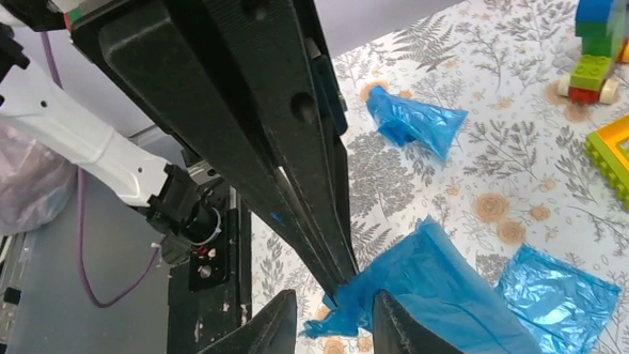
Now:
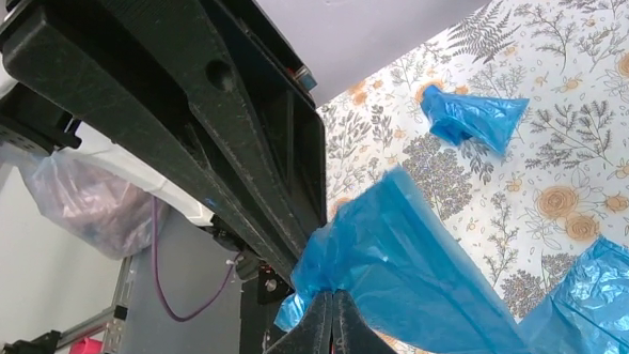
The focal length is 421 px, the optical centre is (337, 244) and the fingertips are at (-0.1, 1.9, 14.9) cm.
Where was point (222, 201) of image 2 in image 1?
[287, 218]
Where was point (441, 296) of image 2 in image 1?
[460, 311]
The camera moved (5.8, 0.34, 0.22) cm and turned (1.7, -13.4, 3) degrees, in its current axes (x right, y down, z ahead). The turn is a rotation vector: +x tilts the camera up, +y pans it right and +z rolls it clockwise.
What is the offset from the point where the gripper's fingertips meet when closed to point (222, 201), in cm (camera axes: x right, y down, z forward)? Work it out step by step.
Same point in image 1: (287, 218)
Lens distortion: small
Without the rotation = (287, 218) rotated by (-1.7, 13.4, -3) degrees = (385, 231)
Parallax in x = 385 - 222 = 163 px
Pixels from centre = 385 - 337 = 48 px
Depth = (focal length * move right - pixels from centre * move ahead) / parallax = (421 * 5.8 - 48 * 0.22) / 163 = (2441.8 - 10.56) / 163 = 2431.24 / 163 = 14.9 cm
Right of the camera = (x - centre x) * depth / focal length = (222 - 337) * 14.9 / 421 = -4.1 cm
Down from the camera = (y - centre y) * depth / focal length = (201 - 244) * 14.9 / 421 = -1.5 cm
From the fingertips = (right, down, depth) - fingertips = (-4.1, -1.5, 14.9) - (-0.1, 1.9, 14.9) = (-4.0, -3.4, 0.0) cm
Between the fingers? no
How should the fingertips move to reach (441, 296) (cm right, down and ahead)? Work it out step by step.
Same point in image 1: (460, 311)
Lens distortion: small
Without the rotation = (460, 311) rotated by (-1.7, 13.4, -3) degrees = (582, 322)
Parallax in x = 582 - 441 = 141 px
Pixels from centre = 582 - 337 = 245 px
Depth = (focal length * move right - pixels from centre * move ahead) / parallax = (421 * 5.8 - 245 * 0.22) / 141 = (2441.8 - 53.9) / 141 = 2387.9 / 141 = 16.9 cm
Right of the camera = (x - centre x) * depth / focal length = (441 - 337) * 16.9 / 421 = 4.2 cm
Down from the camera = (y - centre y) * depth / focal length = (296 - 244) * 16.9 / 421 = 2.1 cm
From the fingertips = (right, down, depth) - fingertips = (4.2, 2.1, 16.9) - (-0.1, 1.9, 14.9) = (4.3, 0.2, 2.0) cm
Between the fingers? maybe
